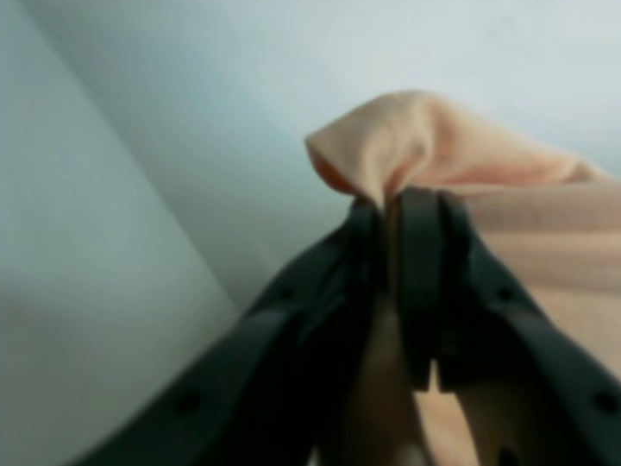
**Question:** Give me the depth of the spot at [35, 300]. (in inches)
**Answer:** 18.8 inches

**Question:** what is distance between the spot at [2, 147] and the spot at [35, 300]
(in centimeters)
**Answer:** 13.8 centimeters

